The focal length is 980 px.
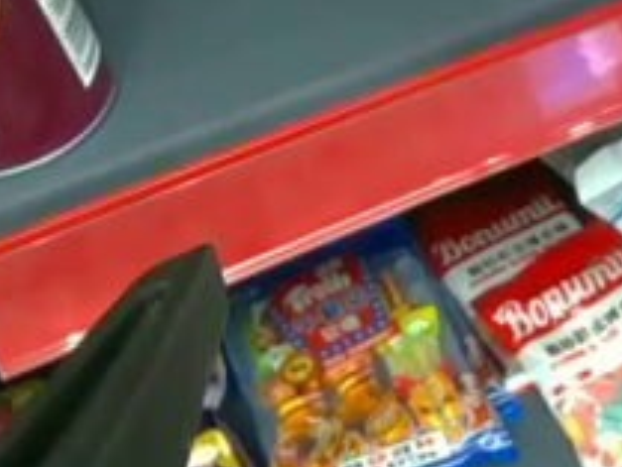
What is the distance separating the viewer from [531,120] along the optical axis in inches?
12.86

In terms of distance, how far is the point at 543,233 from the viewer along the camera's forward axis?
2.375ft

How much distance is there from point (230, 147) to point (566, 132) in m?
0.112

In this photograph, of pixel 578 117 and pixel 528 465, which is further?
pixel 528 465

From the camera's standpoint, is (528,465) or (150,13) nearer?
(150,13)

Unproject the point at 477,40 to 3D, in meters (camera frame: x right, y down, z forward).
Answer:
(0.055, -0.063, 0.320)

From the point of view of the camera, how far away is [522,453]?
2.138 feet

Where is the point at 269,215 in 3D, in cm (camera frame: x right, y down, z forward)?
(-1.1, -0.5, 32.1)

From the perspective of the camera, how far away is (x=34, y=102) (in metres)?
0.314

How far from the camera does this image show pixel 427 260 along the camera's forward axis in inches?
29.80

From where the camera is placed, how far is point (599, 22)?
1.054 ft

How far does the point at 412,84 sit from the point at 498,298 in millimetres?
403

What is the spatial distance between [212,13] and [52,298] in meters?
0.112

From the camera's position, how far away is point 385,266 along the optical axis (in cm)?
74.1

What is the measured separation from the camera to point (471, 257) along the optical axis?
0.738 meters

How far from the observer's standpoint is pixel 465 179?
32.9 centimetres

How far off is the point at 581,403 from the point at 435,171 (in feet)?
1.248

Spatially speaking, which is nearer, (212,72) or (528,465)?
(212,72)

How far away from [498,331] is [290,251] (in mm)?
386

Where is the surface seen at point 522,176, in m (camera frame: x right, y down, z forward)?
(0.172, -0.046, 0.782)
